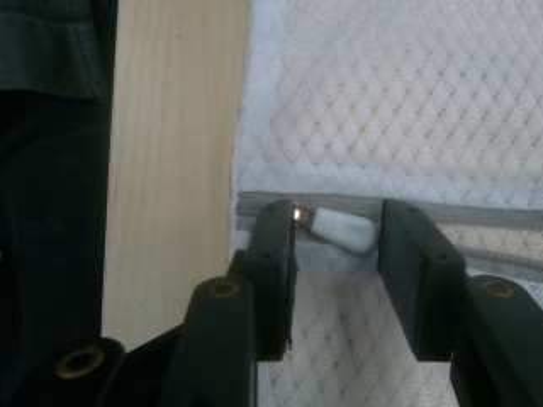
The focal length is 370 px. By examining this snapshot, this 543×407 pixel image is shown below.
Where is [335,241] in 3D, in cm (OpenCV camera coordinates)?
(1.7, 1.0, 9.6)

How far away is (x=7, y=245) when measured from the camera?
0.17m

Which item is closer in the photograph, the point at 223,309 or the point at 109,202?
the point at 223,309

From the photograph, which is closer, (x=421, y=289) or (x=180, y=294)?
(x=421, y=289)

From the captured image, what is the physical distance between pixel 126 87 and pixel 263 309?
0.09 meters

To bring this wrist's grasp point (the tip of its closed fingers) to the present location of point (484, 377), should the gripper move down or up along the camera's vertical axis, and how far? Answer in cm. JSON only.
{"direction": "down", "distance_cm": 2.2}

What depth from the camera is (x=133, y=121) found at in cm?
12.5

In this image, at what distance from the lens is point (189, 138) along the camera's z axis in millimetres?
123

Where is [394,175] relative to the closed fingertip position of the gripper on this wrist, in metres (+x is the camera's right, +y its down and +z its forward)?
(0.019, -0.015, -0.002)

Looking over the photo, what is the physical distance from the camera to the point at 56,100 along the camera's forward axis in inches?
7.29

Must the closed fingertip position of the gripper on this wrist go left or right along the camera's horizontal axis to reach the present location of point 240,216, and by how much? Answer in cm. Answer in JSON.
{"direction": "left", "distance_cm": 2.8}

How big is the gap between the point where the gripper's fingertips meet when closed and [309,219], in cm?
1.6

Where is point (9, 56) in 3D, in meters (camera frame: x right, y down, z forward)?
(-0.112, -0.063, 0.168)

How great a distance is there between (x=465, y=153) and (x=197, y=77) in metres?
0.09

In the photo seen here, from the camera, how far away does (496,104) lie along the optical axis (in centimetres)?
11.4

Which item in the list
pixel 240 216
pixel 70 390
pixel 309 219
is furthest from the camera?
pixel 240 216

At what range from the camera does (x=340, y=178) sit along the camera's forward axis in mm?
100

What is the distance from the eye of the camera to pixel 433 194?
0.11 m

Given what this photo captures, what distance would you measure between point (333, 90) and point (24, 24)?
0.15 m

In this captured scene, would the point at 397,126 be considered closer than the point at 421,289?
No

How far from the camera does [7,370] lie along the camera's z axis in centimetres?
19.8

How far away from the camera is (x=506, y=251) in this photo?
0.351 ft

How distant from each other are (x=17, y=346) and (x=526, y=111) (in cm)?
23.7

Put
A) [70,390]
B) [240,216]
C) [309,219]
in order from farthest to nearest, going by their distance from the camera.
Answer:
1. [240,216]
2. [309,219]
3. [70,390]

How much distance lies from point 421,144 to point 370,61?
3.2 centimetres

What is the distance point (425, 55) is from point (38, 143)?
0.17 metres

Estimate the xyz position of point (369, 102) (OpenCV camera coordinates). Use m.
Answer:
(0.032, -0.033, 0.118)
